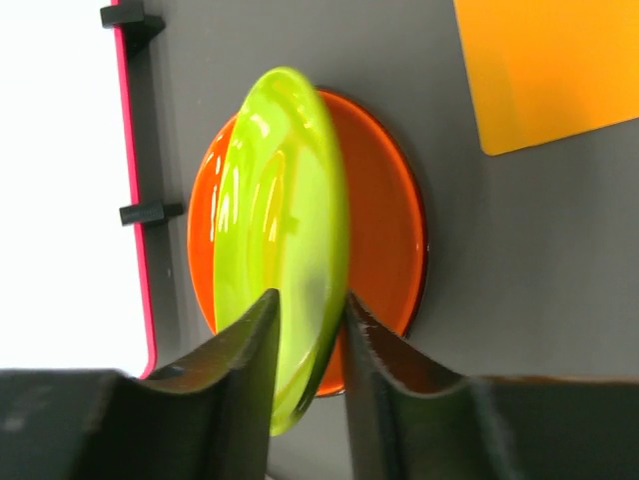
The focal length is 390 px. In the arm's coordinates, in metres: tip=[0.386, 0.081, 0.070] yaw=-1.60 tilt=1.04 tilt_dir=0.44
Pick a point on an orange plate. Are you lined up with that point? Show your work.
Orange plate: at (389, 242)
Spot straight below the gripper: (378, 285)
Error right in the image ~ 0.017 m
Error up in the image ~ 0.022 m
Image right, in the arm's axes = (cos(yaw), sin(yaw)) = (cos(-1.60), sin(-1.60)) = (-0.029, -1.000)
Image up, in the arm's axes = (-sin(yaw), cos(yaw)) = (1.000, -0.029)
Move = error right * image right + error up * image up = 0.017 * (-0.029, -1.000) + 0.022 * (1.000, -0.029) = (0.022, -0.018) m
New position = tip + move = (0.386, 0.081) + (0.022, -0.018) = (0.408, 0.063) m
Length of the move = sqrt(0.022**2 + (-0.018)**2) = 0.028 m
Lined up (within 0.02 m)? 0.028 >= 0.02, so no
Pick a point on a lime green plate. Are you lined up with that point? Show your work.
Lime green plate: at (283, 207)
Spot straight below the gripper: (378, 285)
Error right in the image ~ -0.027 m
Error up in the image ~ 0.036 m
Image right, in the arm's axes = (cos(yaw), sin(yaw)) = (cos(-1.60), sin(-1.60)) = (-0.029, -1.000)
Image up, in the arm's axes = (-sin(yaw), cos(yaw)) = (1.000, -0.029)
Move = error right * image right + error up * image up = -0.027 * (-0.029, -1.000) + 0.036 * (1.000, -0.029) = (0.037, 0.026) m
New position = tip + move = (0.386, 0.081) + (0.037, 0.026) = (0.423, 0.107) m
Length of the move = sqrt(0.037**2 + 0.026**2) = 0.045 m
Lined up (within 0.02 m)? 0.045 >= 0.02, so no
